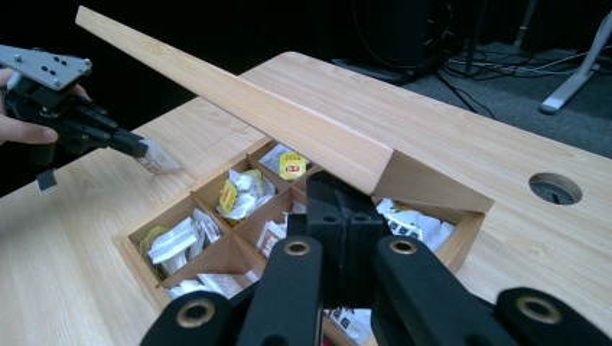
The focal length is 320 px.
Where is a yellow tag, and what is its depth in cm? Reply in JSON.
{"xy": [292, 166], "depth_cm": 33.5}
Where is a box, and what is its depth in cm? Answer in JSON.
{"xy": [233, 255], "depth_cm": 27.7}
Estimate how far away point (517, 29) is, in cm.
190.8
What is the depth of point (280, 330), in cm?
4.8
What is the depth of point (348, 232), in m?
0.077
